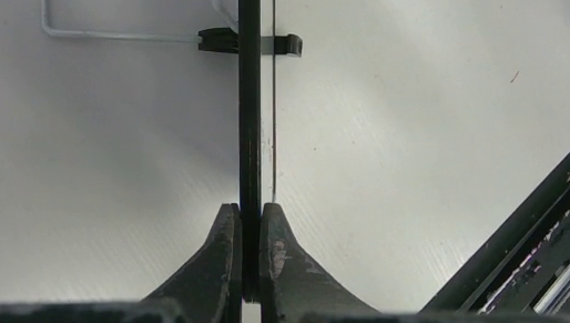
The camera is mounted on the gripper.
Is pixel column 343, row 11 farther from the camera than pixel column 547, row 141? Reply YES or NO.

NO

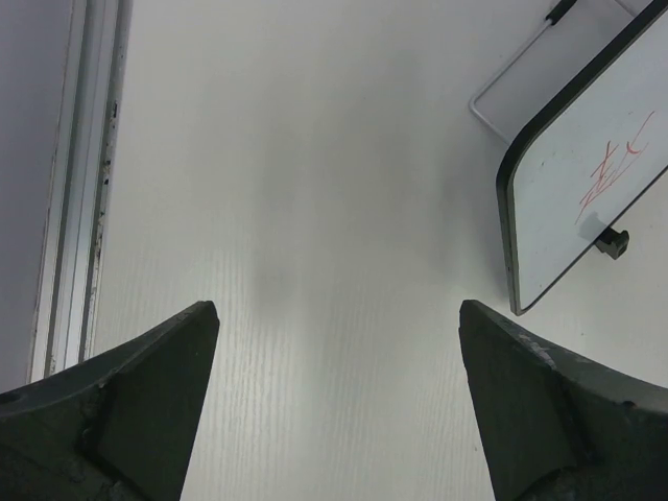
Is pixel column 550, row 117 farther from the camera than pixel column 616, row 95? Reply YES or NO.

NO

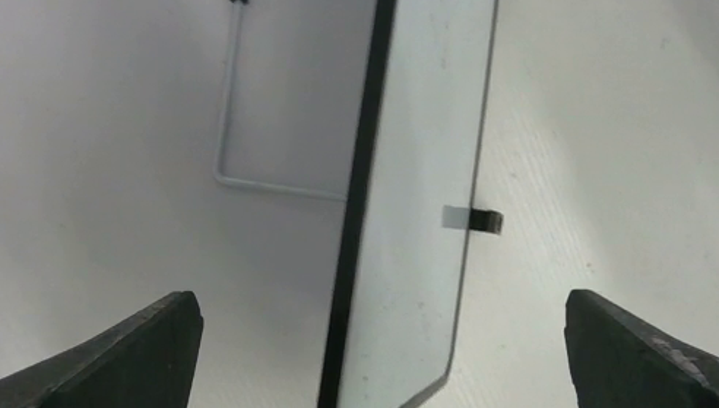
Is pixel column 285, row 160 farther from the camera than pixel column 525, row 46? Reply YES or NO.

NO

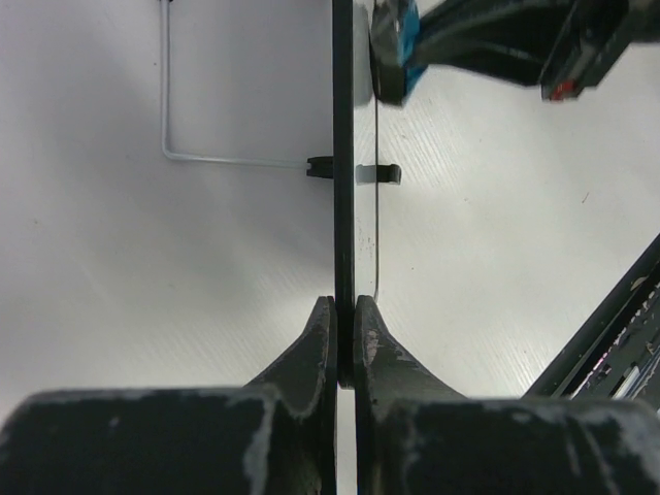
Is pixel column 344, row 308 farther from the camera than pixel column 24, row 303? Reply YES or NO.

NO

